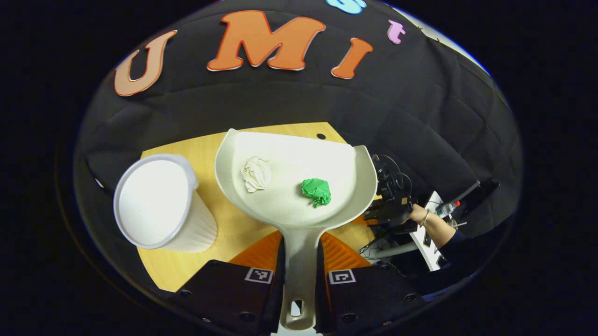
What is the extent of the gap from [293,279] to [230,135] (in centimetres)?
17.6

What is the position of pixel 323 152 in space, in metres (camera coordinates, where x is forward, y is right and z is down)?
(0.198, 0.034, -0.027)

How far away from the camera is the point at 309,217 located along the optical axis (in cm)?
15.4

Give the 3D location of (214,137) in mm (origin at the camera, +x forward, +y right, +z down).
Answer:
(562, -363, -159)

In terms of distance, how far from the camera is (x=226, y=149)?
154 mm

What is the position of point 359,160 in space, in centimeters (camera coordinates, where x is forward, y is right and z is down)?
(19.0, 8.3, -1.5)

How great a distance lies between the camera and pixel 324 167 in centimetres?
19.0

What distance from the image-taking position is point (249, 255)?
8.5 centimetres

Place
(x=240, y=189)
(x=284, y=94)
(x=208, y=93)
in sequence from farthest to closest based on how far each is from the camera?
(x=284, y=94)
(x=208, y=93)
(x=240, y=189)

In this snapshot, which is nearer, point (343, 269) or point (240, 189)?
point (343, 269)

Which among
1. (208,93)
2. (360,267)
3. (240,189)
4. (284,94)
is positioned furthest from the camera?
(284,94)

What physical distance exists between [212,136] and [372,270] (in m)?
0.700

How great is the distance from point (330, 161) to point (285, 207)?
9.0 centimetres

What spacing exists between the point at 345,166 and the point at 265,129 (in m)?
0.560

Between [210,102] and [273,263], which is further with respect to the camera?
[210,102]

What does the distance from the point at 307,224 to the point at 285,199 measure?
0.129ft

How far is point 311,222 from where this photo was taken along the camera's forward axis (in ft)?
0.493

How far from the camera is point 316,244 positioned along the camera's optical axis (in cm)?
10.3

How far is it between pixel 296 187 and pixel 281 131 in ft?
1.851

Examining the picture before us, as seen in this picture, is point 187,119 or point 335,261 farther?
point 187,119

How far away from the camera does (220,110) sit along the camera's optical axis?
0.489 metres

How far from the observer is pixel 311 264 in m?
0.088

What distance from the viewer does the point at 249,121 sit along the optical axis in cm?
60.5
